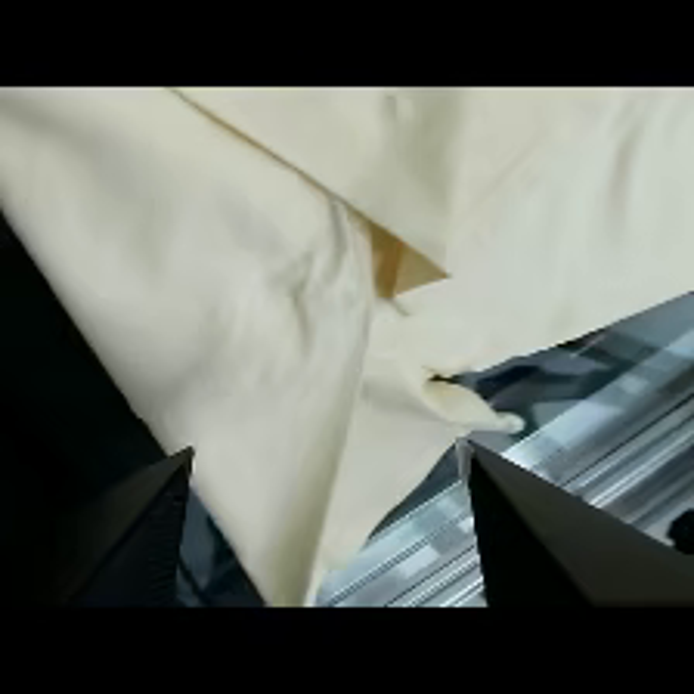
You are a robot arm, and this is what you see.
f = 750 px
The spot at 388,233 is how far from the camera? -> 25.3cm
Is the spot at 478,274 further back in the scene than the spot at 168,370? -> yes
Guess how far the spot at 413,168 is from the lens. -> 23.9cm
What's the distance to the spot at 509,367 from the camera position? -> 37.6cm
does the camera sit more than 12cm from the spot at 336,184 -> yes
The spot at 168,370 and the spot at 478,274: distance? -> 12.5cm
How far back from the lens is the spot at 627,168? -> 29.8cm
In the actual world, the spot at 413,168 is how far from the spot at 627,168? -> 11.1cm
